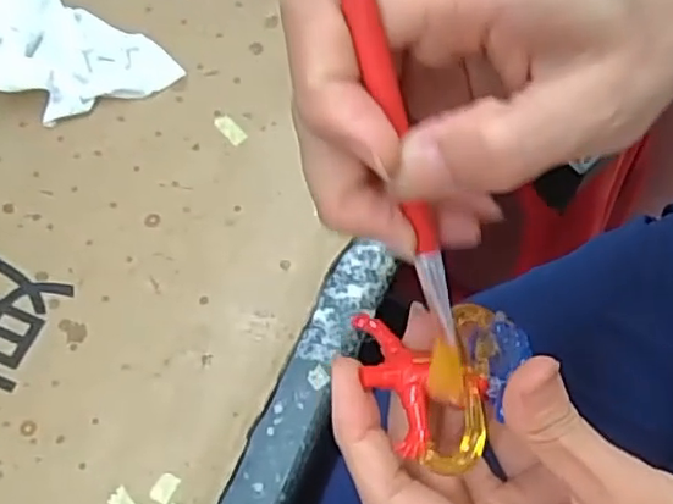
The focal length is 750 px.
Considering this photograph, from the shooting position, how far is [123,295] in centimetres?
33.3

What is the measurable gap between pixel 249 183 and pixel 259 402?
3.95 inches

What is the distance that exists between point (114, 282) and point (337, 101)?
0.662 feet

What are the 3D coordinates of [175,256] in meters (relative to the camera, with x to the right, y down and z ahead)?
(-0.068, 0.003, 0.338)

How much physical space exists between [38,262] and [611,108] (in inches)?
10.21

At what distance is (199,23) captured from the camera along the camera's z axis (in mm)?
388

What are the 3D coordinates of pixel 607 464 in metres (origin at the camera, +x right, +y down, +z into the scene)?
(0.076, 0.060, 0.199)

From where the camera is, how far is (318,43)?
6.40 inches

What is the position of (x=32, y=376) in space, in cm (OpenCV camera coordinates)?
(-12.3, 5.2, 32.3)

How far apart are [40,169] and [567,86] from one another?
266 mm

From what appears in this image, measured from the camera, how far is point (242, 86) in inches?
14.57

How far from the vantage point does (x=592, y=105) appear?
0.570 ft

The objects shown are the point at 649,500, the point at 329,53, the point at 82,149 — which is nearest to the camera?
the point at 329,53

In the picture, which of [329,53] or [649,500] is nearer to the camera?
[329,53]

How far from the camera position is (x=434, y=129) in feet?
0.567

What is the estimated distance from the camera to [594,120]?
0.571 ft

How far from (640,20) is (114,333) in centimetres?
24.0

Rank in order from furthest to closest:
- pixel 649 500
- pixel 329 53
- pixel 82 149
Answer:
pixel 82 149, pixel 649 500, pixel 329 53

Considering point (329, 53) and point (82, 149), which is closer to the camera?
point (329, 53)

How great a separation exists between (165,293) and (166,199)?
0.150 ft

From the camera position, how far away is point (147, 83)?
0.372 m

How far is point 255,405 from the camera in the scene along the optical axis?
31.1 cm
